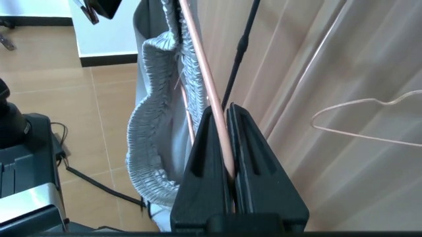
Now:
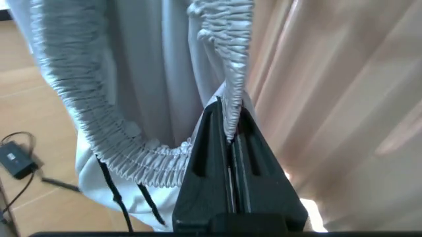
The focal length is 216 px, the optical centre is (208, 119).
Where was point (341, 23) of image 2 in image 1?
[357, 74]
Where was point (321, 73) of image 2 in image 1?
[335, 115]
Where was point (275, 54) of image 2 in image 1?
[295, 92]
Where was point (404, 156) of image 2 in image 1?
[407, 207]
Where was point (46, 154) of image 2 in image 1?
[74, 146]
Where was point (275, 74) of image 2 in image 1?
[293, 109]
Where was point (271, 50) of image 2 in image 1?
[291, 87]
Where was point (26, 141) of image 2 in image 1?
[60, 131]
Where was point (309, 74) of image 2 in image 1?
[324, 115]
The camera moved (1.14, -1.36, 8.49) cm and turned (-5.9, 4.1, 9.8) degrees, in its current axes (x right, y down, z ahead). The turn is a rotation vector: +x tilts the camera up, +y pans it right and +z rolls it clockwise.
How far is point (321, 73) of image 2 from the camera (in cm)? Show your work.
Match in image 1: (335, 115)
Lens distortion: small
With the camera's turn undone = (335, 115) rotated by (5.9, -4.1, -9.8) degrees = (312, 74)
Disparity in x = 312 - 321 = -9 px, too small to triangulate
Depth by eye ≈ 71.7 cm
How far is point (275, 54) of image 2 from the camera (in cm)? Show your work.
Match in image 1: (295, 92)
Lens distortion: small
With the camera's turn undone = (295, 92) rotated by (5.9, -4.1, -9.8) degrees = (272, 57)
Disparity in x = 272 - 275 = -3 px, too small to triangulate
Depth by eye ≈ 82.4 cm
